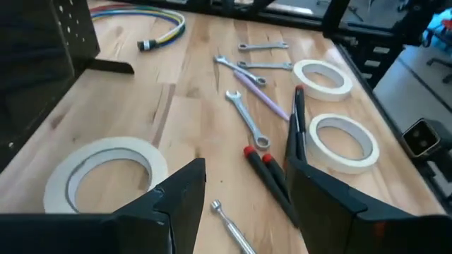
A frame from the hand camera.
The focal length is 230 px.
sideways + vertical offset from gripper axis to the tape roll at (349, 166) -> Move the gripper 145 mm right and 89 mm down.
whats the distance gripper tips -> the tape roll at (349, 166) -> Close to 235 mm.
